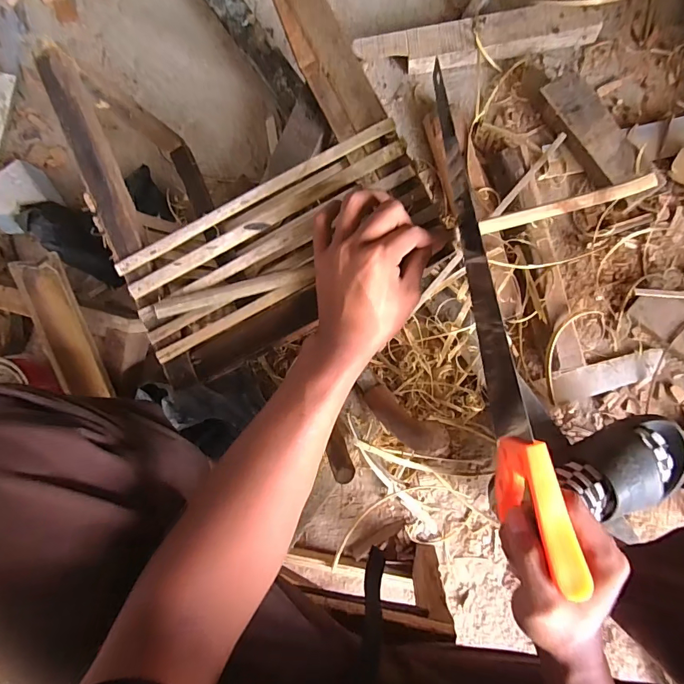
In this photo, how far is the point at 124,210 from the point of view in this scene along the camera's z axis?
1.325 feet

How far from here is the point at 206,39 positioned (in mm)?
794

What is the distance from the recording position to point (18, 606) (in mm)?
269

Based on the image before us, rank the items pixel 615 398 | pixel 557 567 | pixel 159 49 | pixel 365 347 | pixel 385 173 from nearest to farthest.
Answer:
pixel 557 567, pixel 365 347, pixel 385 173, pixel 615 398, pixel 159 49

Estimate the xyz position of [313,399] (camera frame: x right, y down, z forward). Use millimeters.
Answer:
(-23, 46, 326)

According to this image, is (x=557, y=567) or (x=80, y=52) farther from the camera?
(x=80, y=52)

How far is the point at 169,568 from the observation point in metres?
0.269

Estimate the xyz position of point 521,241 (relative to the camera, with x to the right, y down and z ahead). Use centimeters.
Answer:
(28.6, -16.0, 65.4)

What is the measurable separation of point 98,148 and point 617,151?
0.724m

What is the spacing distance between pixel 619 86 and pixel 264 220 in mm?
702

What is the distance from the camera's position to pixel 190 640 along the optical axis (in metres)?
0.252

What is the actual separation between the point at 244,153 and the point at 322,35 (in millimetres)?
425

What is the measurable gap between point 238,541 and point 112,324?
0.519 metres

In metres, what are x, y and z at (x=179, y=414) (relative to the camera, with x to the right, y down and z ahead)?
(-0.235, 0.105, 0.595)

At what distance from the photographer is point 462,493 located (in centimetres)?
69.2

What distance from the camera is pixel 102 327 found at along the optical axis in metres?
0.660

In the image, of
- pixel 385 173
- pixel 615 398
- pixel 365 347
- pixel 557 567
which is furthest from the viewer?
pixel 615 398

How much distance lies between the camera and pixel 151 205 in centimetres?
75.3

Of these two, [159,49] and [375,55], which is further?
[159,49]

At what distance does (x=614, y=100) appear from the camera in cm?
69.9

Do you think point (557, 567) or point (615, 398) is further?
point (615, 398)

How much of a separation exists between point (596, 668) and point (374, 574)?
9.68 inches

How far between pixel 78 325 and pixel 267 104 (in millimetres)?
514
